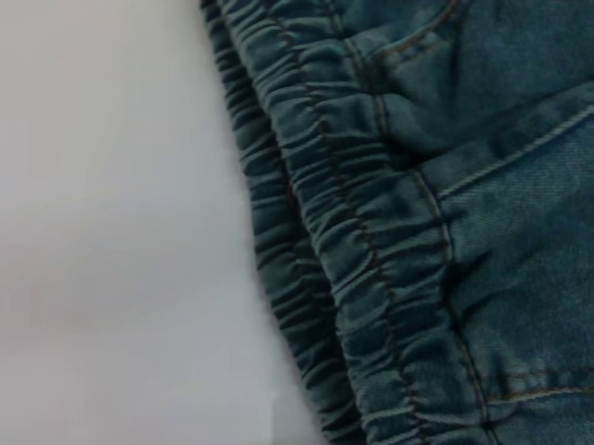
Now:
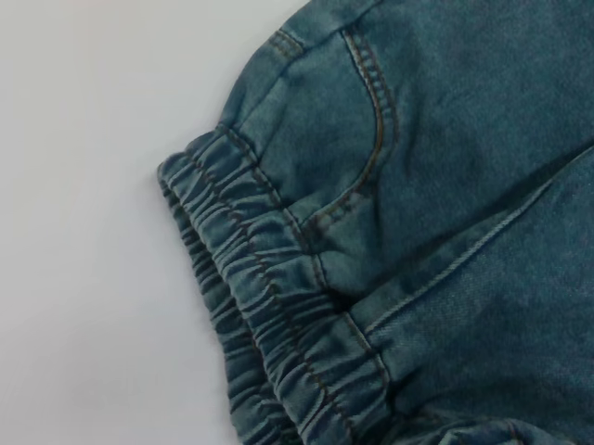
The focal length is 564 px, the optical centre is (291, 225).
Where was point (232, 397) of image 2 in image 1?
[260, 252]
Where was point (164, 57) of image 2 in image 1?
out of view
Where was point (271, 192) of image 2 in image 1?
[332, 17]
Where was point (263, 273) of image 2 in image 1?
[312, 107]
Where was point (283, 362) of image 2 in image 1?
[328, 212]
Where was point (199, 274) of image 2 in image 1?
[232, 107]
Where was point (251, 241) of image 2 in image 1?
[303, 69]
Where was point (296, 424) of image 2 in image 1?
[332, 282]
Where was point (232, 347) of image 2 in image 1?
[262, 194]
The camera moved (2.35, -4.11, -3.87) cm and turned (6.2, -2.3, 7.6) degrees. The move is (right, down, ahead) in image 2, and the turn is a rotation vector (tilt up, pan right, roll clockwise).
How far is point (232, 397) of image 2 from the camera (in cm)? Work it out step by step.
Match in image 1: (260, 252)
Lens distortion: small
Corrected for the turn = (260, 252) rotated by (-6.2, 2.3, -7.6) degrees = (290, 316)
Shift in y = 316 − 397 = -81 px
Pixels from centre = 316 − 225 = 91 px
Depth = (focal length × move down − pixels from centre × move ahead) ÷ shift = (564 × (-4.11) − 91 × (-3.87)) ÷ (-81) = (-2318.04 − (-352.17)) ÷ (-81) = -1965.87 ÷ (-81) = 24.3 cm
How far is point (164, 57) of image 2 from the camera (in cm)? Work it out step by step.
Match in image 1: out of view, so can't triangulate
Depth by eye ≈ 28.8 cm
